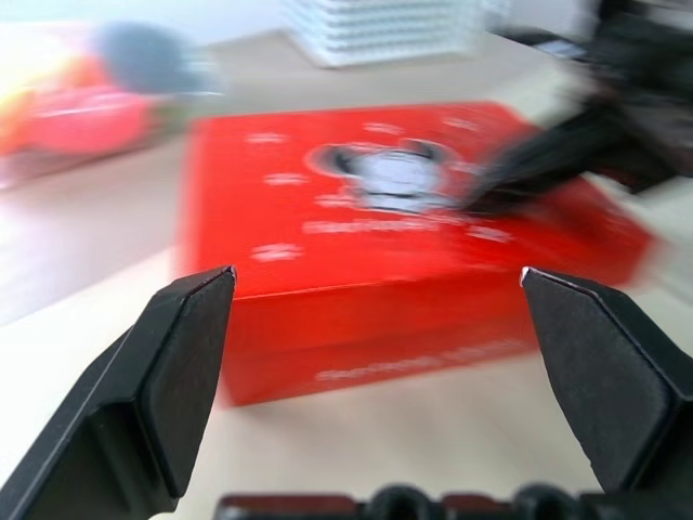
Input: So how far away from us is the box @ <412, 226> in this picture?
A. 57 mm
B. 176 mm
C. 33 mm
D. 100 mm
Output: B
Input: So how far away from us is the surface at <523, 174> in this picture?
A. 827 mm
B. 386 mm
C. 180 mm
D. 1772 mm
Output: C
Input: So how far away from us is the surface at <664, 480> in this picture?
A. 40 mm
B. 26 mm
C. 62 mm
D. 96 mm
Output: C
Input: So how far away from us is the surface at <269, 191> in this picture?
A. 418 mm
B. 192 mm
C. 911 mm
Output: B
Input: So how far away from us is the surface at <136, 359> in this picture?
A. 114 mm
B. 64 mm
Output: B
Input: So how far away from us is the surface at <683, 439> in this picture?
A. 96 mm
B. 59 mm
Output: B
